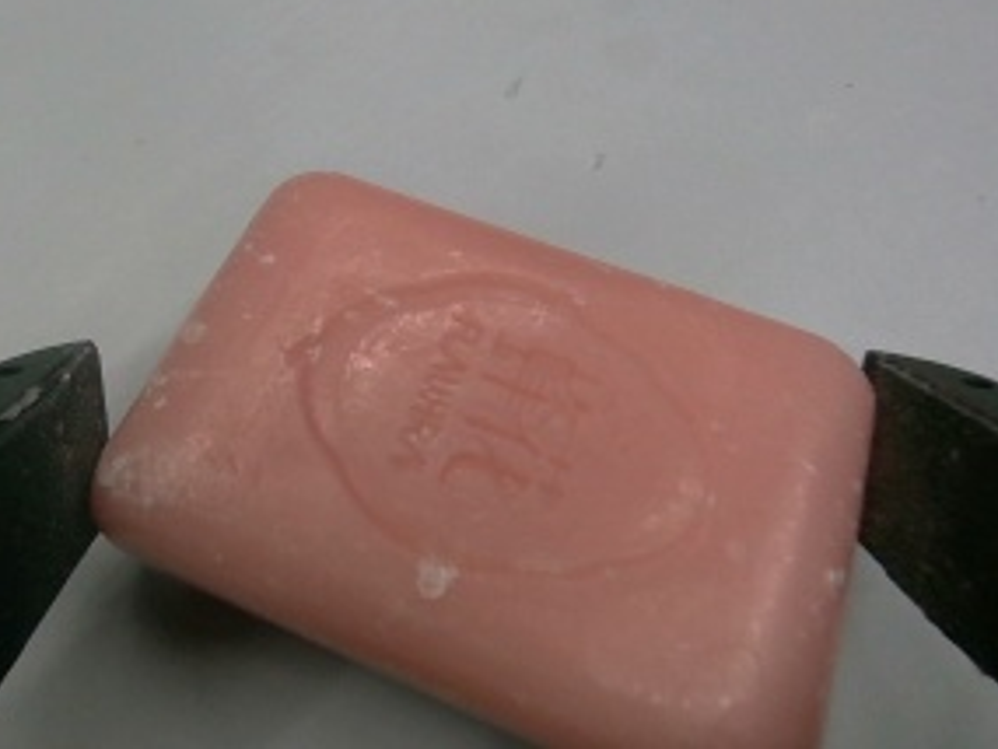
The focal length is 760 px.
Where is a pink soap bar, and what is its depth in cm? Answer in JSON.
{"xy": [484, 456], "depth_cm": 7.7}
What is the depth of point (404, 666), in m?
0.073
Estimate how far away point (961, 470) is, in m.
0.071
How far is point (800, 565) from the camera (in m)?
0.073
